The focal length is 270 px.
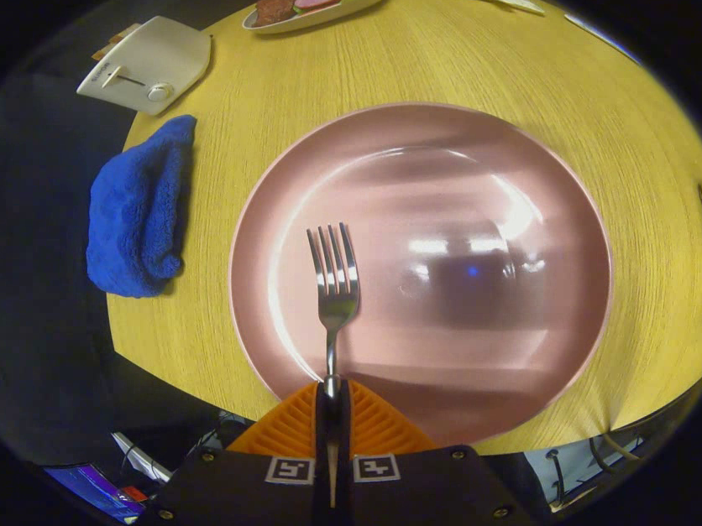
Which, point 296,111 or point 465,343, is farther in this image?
point 296,111

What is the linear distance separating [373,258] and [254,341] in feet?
0.281

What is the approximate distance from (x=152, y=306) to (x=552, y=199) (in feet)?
1.070

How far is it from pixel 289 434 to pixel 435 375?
81 mm

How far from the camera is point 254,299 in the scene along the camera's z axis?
0.153 metres

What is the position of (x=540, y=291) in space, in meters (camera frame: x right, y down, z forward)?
(0.091, 0.014, 0.109)

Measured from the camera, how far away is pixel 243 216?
0.143 m

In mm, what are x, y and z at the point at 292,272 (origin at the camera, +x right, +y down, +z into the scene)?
(-34, 6, 157)

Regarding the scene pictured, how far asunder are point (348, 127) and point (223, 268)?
13.8 centimetres

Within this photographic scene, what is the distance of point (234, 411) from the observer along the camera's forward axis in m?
0.183

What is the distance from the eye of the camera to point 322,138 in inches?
5.24

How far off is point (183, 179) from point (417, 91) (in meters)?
0.196

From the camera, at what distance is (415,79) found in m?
0.143

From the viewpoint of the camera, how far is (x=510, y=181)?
112 mm

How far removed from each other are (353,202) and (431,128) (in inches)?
2.44

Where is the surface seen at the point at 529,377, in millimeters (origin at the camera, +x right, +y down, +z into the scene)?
(89, 62, 103)

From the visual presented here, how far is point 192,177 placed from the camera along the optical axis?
204mm

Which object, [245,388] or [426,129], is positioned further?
[245,388]

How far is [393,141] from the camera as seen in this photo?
0.130m

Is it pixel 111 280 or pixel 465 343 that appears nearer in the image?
pixel 465 343

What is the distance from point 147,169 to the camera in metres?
0.159
